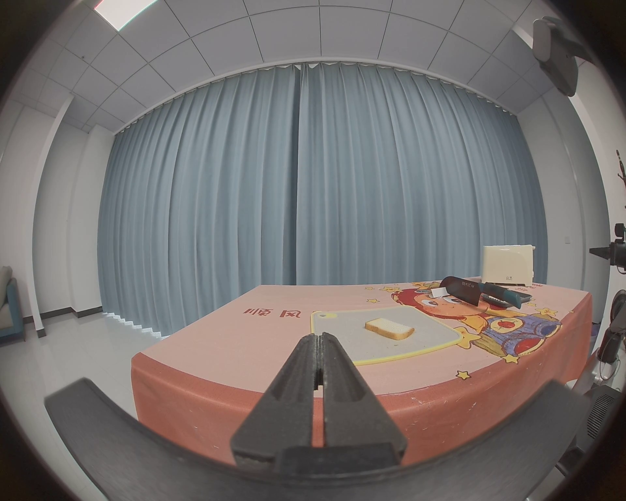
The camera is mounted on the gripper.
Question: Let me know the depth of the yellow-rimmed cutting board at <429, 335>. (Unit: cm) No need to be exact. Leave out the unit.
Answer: 24

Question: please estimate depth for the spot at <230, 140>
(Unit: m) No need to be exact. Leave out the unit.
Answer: 1.26

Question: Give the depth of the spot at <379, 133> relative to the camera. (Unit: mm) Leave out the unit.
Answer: 1207

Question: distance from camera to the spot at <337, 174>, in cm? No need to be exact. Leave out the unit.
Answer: 123

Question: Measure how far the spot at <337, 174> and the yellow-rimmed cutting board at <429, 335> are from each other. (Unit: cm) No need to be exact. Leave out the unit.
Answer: 123

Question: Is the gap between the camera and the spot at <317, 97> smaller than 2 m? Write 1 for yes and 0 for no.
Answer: 1

